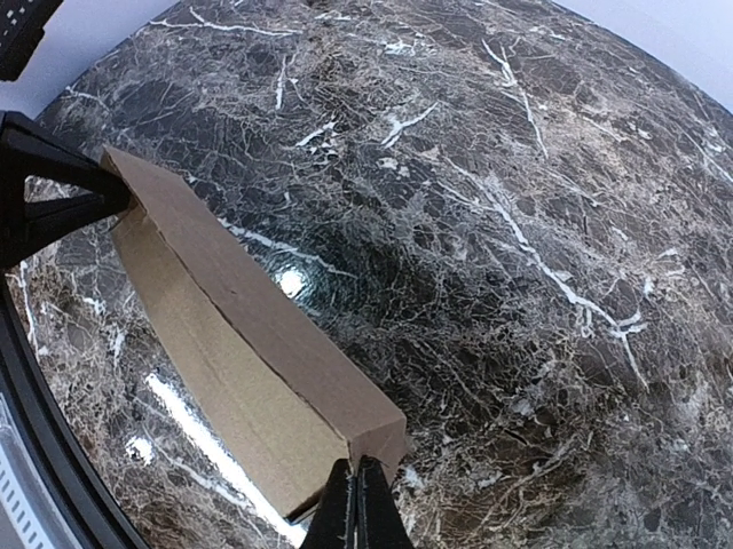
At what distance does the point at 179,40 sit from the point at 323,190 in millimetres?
344

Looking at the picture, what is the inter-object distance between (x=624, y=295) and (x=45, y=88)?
737 millimetres

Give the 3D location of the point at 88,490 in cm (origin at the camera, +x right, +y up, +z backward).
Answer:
(-20.2, -16.2, -21.8)

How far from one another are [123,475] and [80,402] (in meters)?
0.07

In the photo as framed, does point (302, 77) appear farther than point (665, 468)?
Yes

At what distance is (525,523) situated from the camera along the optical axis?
0.19m

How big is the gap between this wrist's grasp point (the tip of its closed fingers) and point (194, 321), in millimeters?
104

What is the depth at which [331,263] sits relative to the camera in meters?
0.27

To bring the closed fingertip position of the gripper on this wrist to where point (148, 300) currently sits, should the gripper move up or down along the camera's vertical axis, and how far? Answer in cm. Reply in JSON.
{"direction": "up", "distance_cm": 4.0}

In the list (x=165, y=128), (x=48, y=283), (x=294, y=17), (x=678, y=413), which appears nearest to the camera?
(x=678, y=413)

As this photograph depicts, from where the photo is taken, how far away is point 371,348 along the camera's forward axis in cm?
24.4

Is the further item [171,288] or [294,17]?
[294,17]

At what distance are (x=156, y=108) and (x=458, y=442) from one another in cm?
42.3

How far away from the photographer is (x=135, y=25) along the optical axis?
456 mm

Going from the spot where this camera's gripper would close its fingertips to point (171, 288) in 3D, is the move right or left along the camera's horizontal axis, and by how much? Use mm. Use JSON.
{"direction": "left", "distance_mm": 86}

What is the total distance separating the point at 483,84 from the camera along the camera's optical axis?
32.5cm

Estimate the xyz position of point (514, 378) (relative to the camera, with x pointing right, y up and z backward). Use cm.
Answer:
(10.0, -6.4, -22.7)

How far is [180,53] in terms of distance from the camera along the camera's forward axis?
40.3cm

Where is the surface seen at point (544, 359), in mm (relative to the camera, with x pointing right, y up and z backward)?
(121, -54, -229)

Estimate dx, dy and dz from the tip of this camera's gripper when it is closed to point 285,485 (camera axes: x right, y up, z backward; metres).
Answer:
(-0.027, -0.029, -0.041)

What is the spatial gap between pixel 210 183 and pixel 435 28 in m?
0.29

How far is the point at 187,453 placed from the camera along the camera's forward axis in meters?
0.23

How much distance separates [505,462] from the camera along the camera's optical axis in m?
0.21

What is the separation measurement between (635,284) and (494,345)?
0.12 meters

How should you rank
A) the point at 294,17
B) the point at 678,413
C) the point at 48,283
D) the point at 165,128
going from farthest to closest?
1. the point at 294,17
2. the point at 165,128
3. the point at 48,283
4. the point at 678,413

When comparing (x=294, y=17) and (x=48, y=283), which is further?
(x=294, y=17)

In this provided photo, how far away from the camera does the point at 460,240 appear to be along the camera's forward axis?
266 mm
